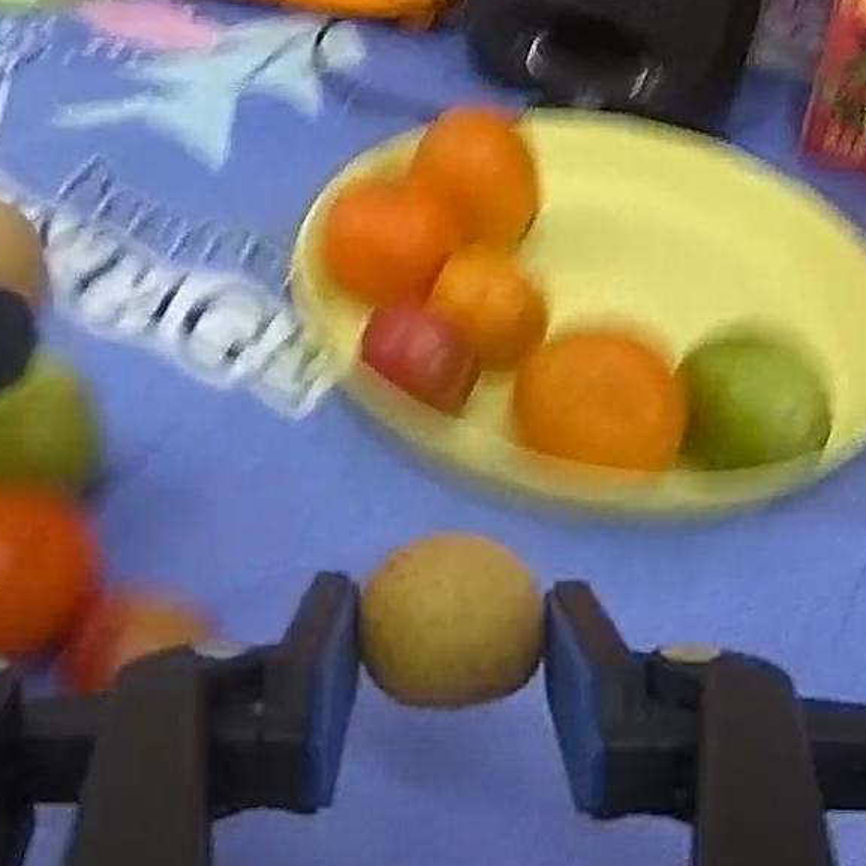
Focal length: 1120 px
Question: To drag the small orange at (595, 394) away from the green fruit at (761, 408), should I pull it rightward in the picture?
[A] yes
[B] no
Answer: [B] no

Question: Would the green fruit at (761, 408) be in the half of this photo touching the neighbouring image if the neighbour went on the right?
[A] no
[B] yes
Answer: [B] yes

